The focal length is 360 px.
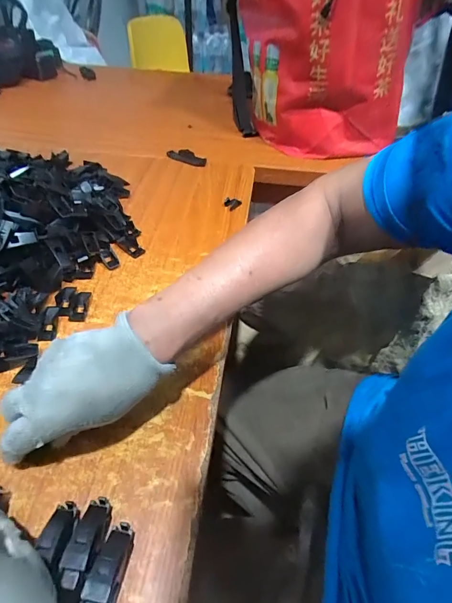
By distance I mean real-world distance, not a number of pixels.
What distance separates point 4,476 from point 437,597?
316 millimetres

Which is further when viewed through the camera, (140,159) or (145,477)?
(140,159)

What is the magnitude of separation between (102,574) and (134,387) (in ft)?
0.398

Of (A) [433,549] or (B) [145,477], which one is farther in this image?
(B) [145,477]

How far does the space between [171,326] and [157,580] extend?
18.0 centimetres

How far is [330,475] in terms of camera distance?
40.4cm

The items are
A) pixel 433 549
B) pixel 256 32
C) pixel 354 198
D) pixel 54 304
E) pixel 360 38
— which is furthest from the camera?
pixel 256 32

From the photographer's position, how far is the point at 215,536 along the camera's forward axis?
1.261 ft

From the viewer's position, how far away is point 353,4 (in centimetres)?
52.5

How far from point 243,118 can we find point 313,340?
62.7 centimetres

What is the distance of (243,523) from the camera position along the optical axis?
0.404 metres

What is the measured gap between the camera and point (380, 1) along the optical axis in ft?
1.743

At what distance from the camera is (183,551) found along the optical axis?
10.45 inches

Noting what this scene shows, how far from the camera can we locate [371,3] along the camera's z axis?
1.743ft

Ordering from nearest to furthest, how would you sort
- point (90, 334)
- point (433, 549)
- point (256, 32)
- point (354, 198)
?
1. point (433, 549)
2. point (90, 334)
3. point (354, 198)
4. point (256, 32)

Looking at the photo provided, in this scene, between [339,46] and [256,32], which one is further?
[256,32]

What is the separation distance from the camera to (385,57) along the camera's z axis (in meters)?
0.583

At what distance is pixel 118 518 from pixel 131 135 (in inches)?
27.38

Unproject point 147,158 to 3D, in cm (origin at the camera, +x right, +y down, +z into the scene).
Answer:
(-14.7, -26.9, 68.5)

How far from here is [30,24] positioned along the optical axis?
100.8 centimetres

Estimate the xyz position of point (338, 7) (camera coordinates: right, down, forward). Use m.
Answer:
(0.164, -0.431, 0.533)

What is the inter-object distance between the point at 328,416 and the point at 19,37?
3.390 feet

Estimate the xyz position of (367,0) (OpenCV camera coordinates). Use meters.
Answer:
(0.205, -0.436, 0.527)
